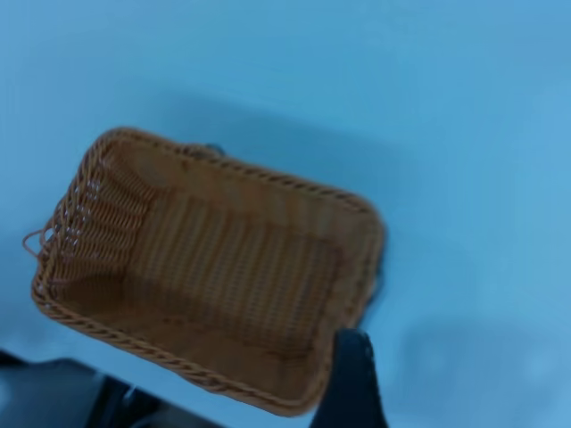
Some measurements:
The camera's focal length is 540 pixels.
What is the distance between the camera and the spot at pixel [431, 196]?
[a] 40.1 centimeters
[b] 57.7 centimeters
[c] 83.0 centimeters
[b] 57.7 centimeters

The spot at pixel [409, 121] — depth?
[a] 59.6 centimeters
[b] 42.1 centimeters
[a] 59.6 centimeters

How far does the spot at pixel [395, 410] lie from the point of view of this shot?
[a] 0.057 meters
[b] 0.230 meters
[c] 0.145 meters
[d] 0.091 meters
[d] 0.091 meters

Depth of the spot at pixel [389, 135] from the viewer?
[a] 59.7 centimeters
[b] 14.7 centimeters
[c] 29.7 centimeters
[a] 59.7 centimeters

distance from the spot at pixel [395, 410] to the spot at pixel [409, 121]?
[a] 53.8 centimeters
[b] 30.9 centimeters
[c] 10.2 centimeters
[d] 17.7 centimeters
[a] 53.8 centimeters

